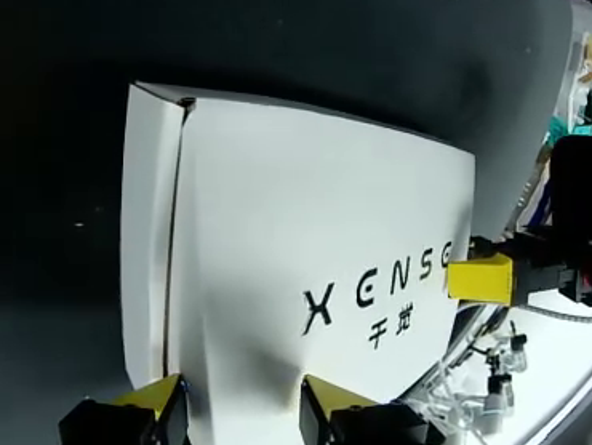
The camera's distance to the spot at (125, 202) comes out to 10.5 cm.
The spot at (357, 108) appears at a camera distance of 16.5 cm.
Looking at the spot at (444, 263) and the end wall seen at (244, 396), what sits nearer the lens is the end wall seen at (244, 396).
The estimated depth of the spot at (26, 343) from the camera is 10.5 cm.
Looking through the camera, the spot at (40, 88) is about 7.4 cm away.
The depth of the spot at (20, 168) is 8.0 cm.
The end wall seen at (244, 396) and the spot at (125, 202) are 7.6 cm apart.
